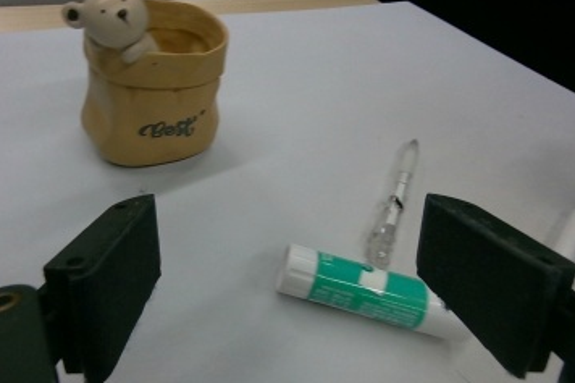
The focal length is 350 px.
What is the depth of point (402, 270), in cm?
20.8
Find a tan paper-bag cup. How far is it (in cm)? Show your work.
Position in the image: (149, 112)
Edge pixels: (89, 80), (218, 86)
Size in the image = sqrt((218 - 89)^2 + (86 - 80)^2) = 129 px
Physical size: about 6.8 cm
Distance from the camera = focal length * physical size / size in the image = 350 * 6.8 / 129 = 18.4 cm
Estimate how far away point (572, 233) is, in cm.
25.0
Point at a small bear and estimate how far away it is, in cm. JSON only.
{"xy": [110, 15], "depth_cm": 14.7}
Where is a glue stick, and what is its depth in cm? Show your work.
Position in the image: (343, 283)
Edge pixels: (370, 318), (383, 270)
Size in the image = sqrt((383 - 370)^2 + (318 - 270)^2) = 50 px
Physical size: about 2.4 cm
Distance from the camera = focal length * physical size / size in the image = 350 * 2.4 / 50 = 16.8 cm
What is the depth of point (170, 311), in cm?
16.4
